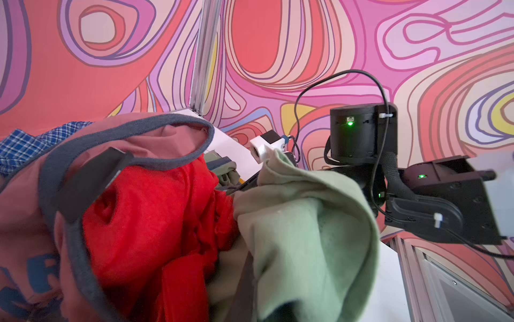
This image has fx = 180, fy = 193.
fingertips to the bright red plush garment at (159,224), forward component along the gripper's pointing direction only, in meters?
0.015 meters
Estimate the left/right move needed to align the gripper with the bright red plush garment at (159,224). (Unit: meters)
0.055 meters left
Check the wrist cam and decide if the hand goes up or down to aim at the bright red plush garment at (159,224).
up
